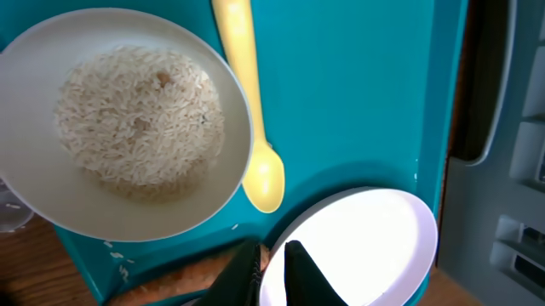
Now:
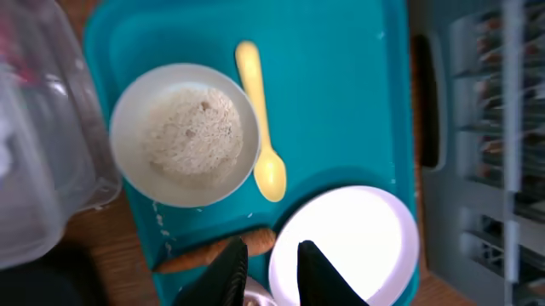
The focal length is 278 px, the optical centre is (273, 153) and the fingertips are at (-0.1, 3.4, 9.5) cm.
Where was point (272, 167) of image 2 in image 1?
[267, 168]
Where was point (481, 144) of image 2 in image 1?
out of view
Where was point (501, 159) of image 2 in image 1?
out of view
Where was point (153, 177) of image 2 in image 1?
[87, 190]
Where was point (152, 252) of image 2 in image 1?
[99, 284]
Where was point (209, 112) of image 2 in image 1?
[171, 90]
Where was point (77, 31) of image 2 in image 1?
out of view
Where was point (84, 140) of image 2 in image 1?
out of view
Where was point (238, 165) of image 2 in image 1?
[219, 169]
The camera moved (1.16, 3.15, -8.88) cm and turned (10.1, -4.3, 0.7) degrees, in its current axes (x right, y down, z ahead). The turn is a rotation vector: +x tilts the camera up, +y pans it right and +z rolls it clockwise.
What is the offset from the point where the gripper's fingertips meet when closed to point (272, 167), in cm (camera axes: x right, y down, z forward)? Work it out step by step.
Same point in image 1: (267, 168)
Lens distortion: small
Corrected for the turn = (267, 168) rotated by (-10.1, 4.3, -0.7) degrees = (289, 218)
Parallax in y = 218 − 167 = 51 px
Pixels from centre = 218 − 153 = 65 px
Depth = (focal length × move down − pixels from centre × move ahead) / parallax = (278 × 3.15 − 65 × (-8.88)) / 51 = (875.7 − (-577.2)) / 51 = 1452.9 / 51 = 28.5 cm
Right of the camera = (x − centre x) × depth / focal length = (272 − 273) × 28.5 / 278 = -0.1 cm
Down from the camera = (y − centre y) × depth / focal length = (167 − 153) × 28.5 / 278 = 1.4 cm
From the fingertips = (right, down, depth) − fingertips = (-0.1, 1.4, 28.5) − (-0.1, 3.4, 9.5) = (0.0, -2.0, 19.0) cm
Would closing now pinch that exact spot? no
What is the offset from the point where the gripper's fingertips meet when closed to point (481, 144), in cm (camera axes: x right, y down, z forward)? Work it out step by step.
Same point in image 1: out of view, so can't triangulate
Estimated depth ≈ 26.5 cm
Right of the camera ≈ 20.2 cm
Down from the camera ≈ -0.9 cm
From the fingertips = (right, down, depth) − fingertips = (20.2, -0.9, 26.5) − (-0.1, 3.4, 9.5) = (20.3, -4.3, 17.0) cm
Would closing now pinch that exact spot? no
